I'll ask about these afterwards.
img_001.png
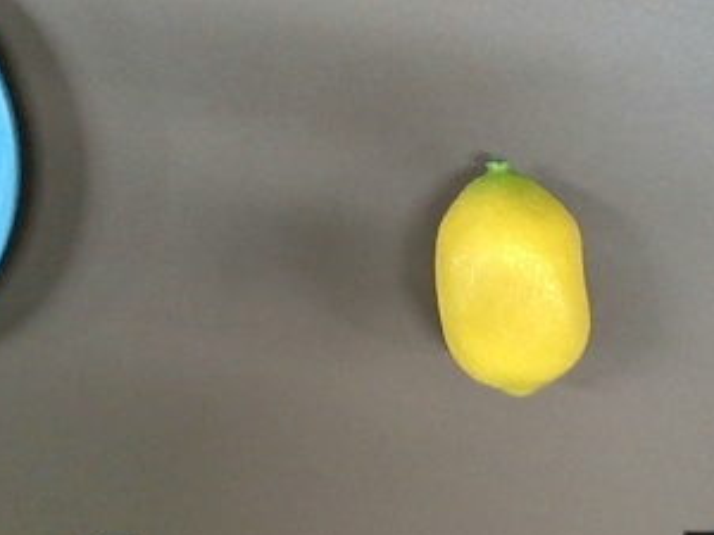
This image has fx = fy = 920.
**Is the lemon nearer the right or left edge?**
right

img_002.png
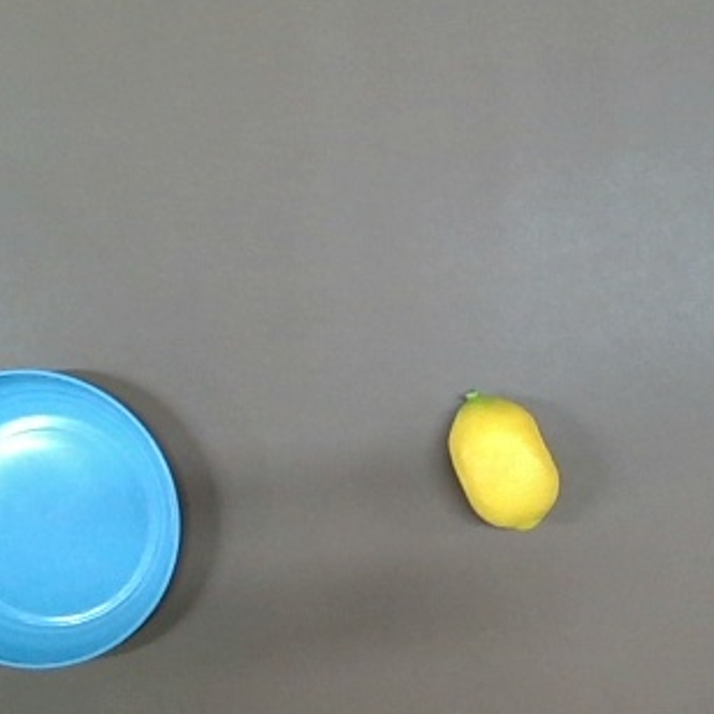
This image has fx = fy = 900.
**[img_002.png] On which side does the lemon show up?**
right

